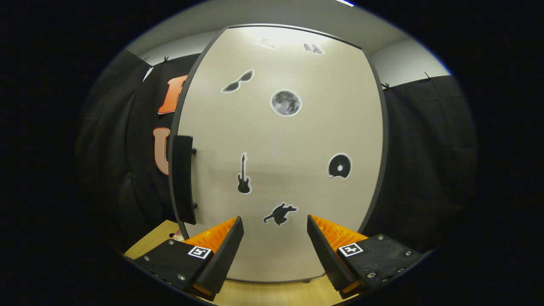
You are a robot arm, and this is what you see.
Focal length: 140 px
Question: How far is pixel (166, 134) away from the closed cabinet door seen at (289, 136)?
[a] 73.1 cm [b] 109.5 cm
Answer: [a]

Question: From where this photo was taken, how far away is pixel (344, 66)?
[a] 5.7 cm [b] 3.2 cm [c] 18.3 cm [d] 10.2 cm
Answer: [c]

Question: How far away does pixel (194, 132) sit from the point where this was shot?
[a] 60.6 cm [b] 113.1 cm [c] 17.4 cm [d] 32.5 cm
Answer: [c]

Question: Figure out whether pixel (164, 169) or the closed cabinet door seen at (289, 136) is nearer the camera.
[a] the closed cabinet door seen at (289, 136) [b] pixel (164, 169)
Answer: [a]

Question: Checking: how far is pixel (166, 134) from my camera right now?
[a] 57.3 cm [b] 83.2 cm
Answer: [a]

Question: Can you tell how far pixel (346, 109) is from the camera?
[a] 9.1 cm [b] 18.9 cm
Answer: [b]

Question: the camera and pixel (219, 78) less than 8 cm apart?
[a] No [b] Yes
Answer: [a]

